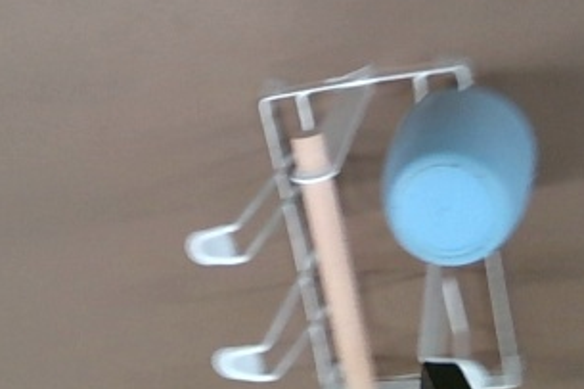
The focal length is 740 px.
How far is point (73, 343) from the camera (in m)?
0.613
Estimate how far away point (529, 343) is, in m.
0.504
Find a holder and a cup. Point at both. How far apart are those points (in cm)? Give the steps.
Holder: pixel (339, 311), depth ≈ 33.8 cm
Cup: pixel (456, 179), depth ≈ 32.0 cm
Difference across the image ≈ 7.8 cm
Depth difference = 33.8 − 32.0 = 1.8 cm
Total distance = √(difference across the image² + depth difference²) = √(7.8² + 1.8²) = 8.0 cm
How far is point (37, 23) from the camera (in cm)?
53.7
